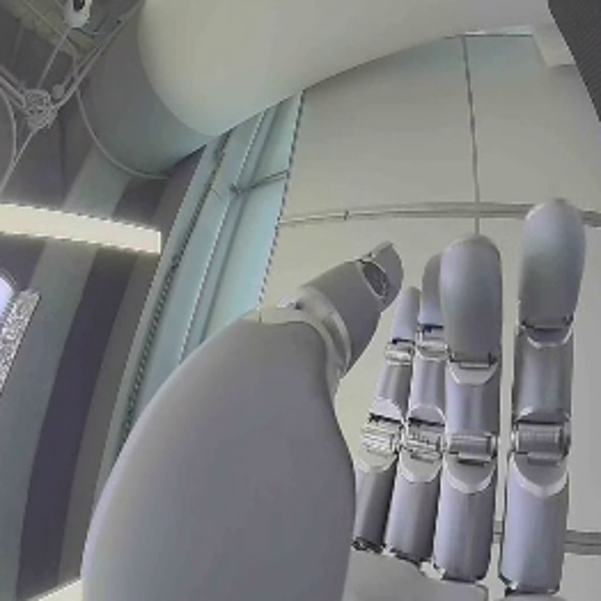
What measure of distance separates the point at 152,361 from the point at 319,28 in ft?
4.866

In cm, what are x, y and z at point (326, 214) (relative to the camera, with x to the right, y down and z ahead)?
(11.1, -30.1, 134.7)

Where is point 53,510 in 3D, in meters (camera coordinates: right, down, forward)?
(-1.228, 0.745, 1.105)

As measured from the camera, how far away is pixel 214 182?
80.39 inches

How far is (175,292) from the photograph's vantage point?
1702mm

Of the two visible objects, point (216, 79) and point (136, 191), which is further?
point (136, 191)

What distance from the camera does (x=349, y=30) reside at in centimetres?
121.0

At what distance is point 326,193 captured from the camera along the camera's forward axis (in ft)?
4.597

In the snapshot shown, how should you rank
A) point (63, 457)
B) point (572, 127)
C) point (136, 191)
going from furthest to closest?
point (136, 191), point (63, 457), point (572, 127)

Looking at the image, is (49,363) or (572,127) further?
(49,363)

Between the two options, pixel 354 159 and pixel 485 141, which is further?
pixel 354 159

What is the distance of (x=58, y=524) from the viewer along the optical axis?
109.9 cm

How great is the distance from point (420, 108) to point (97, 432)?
76.99 inches

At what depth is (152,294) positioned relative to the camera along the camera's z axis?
1513mm

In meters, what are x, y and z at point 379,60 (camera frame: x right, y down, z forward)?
(0.431, -1.136, 1.632)

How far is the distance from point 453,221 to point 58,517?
2046 mm

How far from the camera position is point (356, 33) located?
47.83 inches

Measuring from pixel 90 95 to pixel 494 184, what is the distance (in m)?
1.949

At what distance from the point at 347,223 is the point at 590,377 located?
1.000 metres

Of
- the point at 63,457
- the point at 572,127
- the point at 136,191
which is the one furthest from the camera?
the point at 136,191

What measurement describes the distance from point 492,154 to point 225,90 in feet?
4.031

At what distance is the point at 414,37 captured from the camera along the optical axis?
3.936 ft

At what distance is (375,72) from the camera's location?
161.0 cm
